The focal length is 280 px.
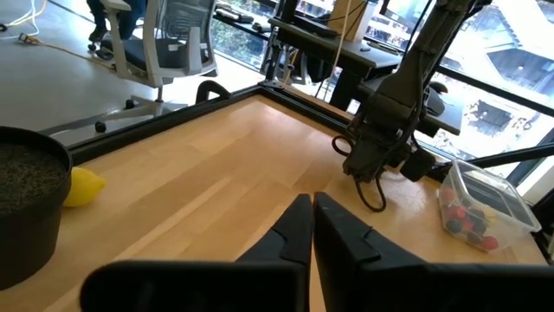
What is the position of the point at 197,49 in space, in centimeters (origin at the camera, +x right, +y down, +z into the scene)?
(-46.5, -61.7, 158.7)

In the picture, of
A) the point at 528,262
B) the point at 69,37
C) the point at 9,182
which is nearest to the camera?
the point at 9,182

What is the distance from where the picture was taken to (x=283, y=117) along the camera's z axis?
69.0 cm

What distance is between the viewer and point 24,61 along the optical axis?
2032mm

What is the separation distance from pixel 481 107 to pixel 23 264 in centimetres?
315.8

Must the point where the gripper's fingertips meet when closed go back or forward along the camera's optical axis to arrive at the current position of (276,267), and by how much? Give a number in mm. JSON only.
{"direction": "back", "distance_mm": 72}

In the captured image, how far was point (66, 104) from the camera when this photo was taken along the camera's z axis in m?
1.780

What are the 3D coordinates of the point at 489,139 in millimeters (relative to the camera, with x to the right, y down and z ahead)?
(2009, -185, 2654)

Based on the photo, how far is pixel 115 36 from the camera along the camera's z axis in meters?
1.378

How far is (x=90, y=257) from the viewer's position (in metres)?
0.269

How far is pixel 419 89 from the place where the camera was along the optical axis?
0.413 m

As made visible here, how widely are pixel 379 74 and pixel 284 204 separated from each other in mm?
781

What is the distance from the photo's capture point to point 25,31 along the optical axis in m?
2.368

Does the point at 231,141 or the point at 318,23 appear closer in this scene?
the point at 231,141

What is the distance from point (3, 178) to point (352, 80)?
932 millimetres

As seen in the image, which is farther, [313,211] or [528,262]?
[528,262]

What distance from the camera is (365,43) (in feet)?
3.915

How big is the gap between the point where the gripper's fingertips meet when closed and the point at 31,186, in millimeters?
238

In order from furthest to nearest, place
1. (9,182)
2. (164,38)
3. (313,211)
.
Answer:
(164,38)
(9,182)
(313,211)

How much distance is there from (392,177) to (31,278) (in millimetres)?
607

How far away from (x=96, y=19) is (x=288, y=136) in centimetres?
278.8

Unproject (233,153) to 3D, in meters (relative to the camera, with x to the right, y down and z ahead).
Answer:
(-0.082, -0.008, 0.497)

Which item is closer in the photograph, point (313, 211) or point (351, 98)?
point (313, 211)

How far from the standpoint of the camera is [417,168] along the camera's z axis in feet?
1.727

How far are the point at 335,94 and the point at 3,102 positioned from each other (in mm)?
1893

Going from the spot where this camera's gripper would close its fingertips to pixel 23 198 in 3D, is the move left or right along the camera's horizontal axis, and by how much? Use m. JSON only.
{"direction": "left", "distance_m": 0.207}

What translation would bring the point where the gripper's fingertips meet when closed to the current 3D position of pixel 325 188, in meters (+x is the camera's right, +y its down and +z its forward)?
(0.073, 0.035, 0.396)
